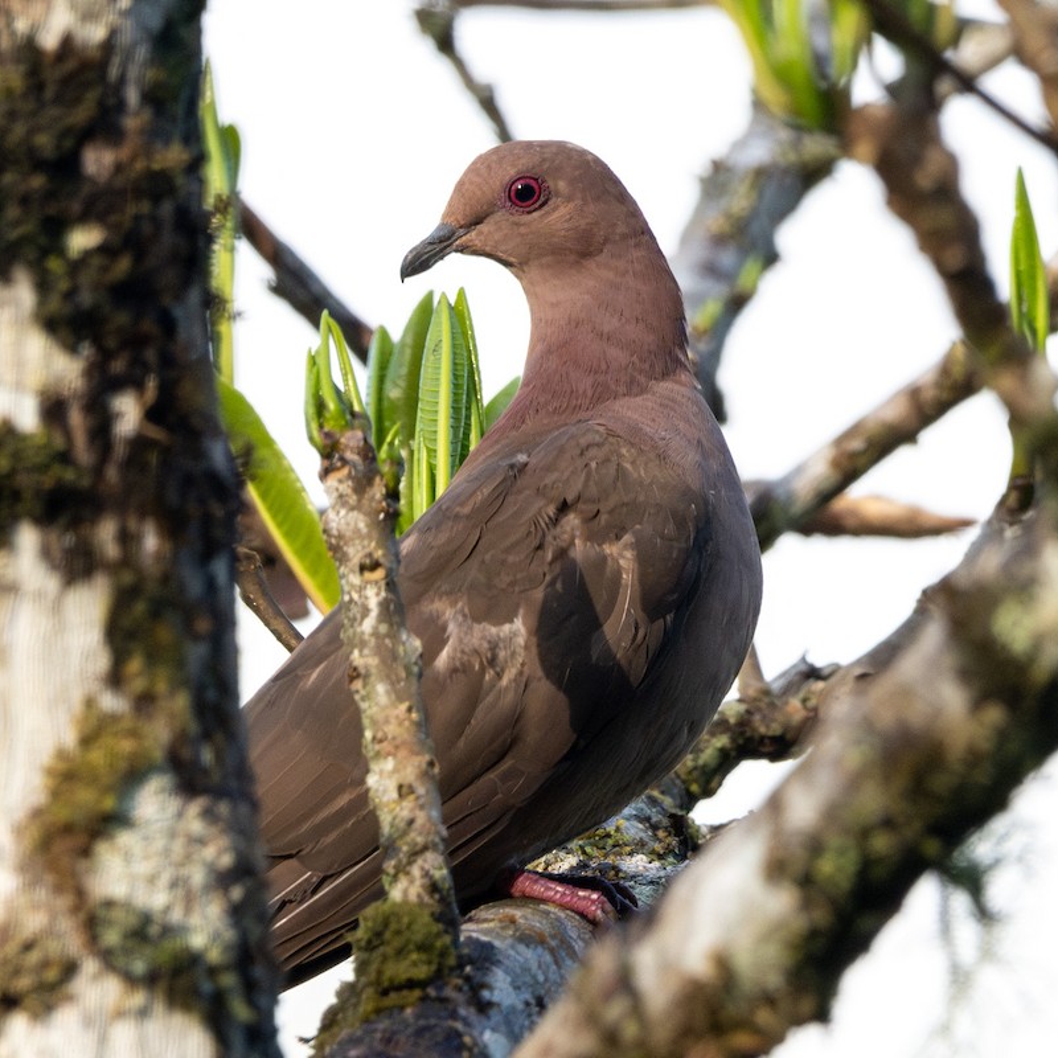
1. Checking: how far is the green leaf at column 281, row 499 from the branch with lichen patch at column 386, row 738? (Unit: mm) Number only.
286
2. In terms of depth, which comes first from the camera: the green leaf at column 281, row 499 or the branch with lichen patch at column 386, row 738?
branch with lichen patch
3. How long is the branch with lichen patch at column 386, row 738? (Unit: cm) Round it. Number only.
12
